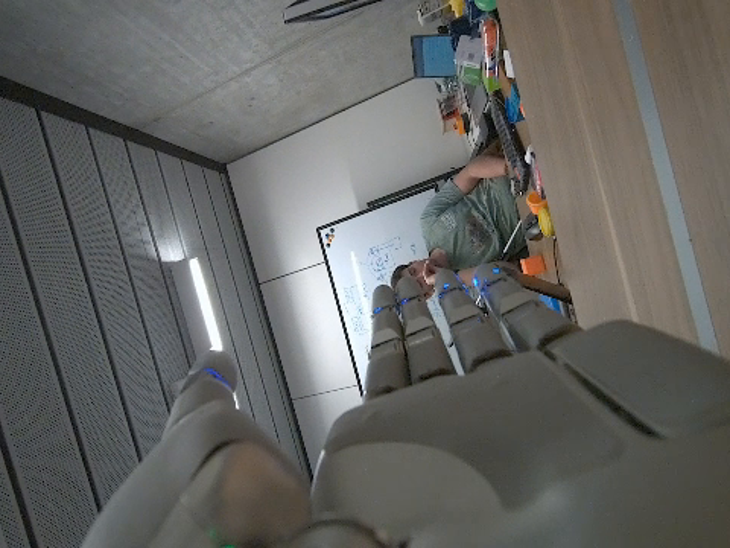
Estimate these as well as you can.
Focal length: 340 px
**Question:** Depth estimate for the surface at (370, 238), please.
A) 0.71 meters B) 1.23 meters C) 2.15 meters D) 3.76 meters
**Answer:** C

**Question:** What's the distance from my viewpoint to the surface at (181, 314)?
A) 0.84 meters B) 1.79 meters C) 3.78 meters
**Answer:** B

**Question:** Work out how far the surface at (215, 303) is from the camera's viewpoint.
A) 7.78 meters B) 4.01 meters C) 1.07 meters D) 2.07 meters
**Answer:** D

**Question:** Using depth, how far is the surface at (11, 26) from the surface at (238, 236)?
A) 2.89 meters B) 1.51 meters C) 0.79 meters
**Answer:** B

